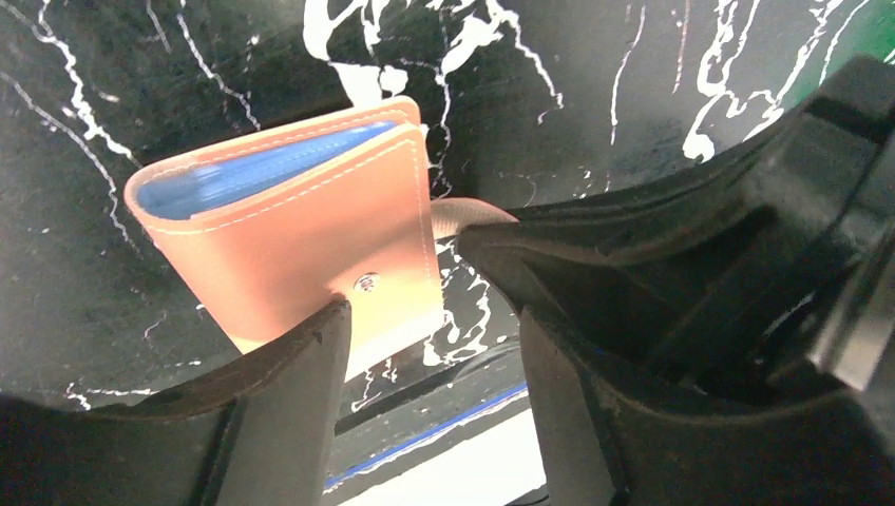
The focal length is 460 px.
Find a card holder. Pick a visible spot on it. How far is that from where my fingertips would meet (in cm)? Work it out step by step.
Where the fingertips would meet: pixel (431, 312), depth ~ 14.9 cm
Card holder: pixel (284, 215), depth ~ 11.1 cm
Forward = object depth - fingertip depth = 11.1 - 14.9 = -3.8 cm
Right of the fingertips ~ -3.5 cm
Down from the fingertips ~ -2.8 cm
Straight-line distance = sqrt(forward**2 + right**2 + down**2) = sqrt((-3.8)**2 + (-3.5)**2 + (-2.8)**2) = 5.9 cm
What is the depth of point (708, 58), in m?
0.171
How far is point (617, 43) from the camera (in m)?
0.147
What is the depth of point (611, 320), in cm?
12.5
